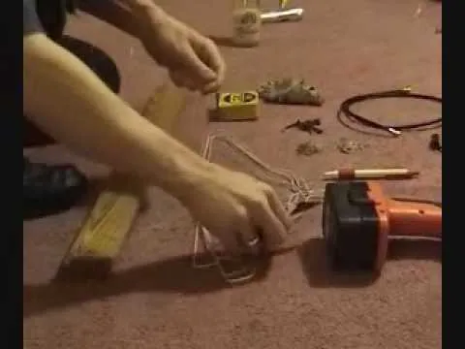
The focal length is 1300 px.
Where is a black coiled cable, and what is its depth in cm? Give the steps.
Pixel: (388, 95)
Endpoints: (339, 109), (442, 117)
Span in the image = √((442 - 339)² + (117 - 109)²) = 103 px
True span ≈ 19.4 cm
Distance from the camera = focal length · true span / span in the image = 1300 · 19.4 / 103 = 244.9 cm
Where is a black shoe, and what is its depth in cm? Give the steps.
Pixel: (50, 188)
Endpoints: (22, 195), (86, 179)
Span in the image = √((86 - 22)² + (195 - 179)²) = 66 px
True span ≈ 10.7 cm
Distance from the camera = focal length · true span / span in the image = 1300 · 10.7 / 66 = 210.8 cm
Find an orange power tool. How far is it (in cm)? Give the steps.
Pixel: (372, 223)
Endpoints: (323, 227), (442, 218)
Span in the image = √((442 - 323)² + (227 - 218)²) = 119 px
True span ≈ 17.6 cm
Distance from the camera = focal length · true span / span in the image = 1300 · 17.6 / 119 = 192.3 cm
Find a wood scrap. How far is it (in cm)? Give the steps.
Pixel: (119, 200)
Endpoints: (80, 271), (175, 87)
Span in the image = √((175 - 80)² + (271 - 87)²) = 207 px
True span ≈ 32.4 cm
Distance from the camera = focal length · true span / span in the image = 1300 · 32.4 / 207 = 203.5 cm
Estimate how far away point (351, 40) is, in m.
2.855
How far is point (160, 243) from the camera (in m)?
2.019
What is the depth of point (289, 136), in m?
2.347
